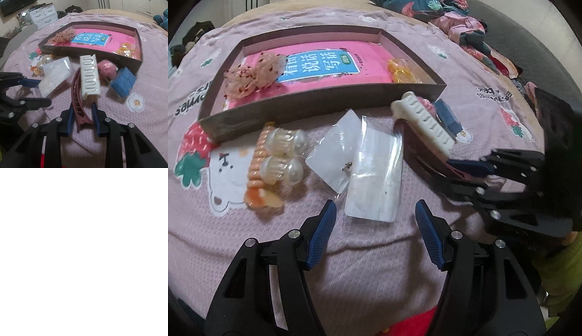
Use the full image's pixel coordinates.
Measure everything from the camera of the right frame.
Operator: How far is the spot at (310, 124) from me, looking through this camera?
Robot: Approximately 142 mm.
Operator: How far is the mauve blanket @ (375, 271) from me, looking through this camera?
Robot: Approximately 103 mm.
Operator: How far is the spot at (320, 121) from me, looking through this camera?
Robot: Approximately 147 mm.
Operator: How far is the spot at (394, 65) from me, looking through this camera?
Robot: Approximately 217 mm.
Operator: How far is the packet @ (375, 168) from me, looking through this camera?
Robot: Approximately 116 mm.
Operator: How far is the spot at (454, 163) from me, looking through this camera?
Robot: Approximately 153 mm.
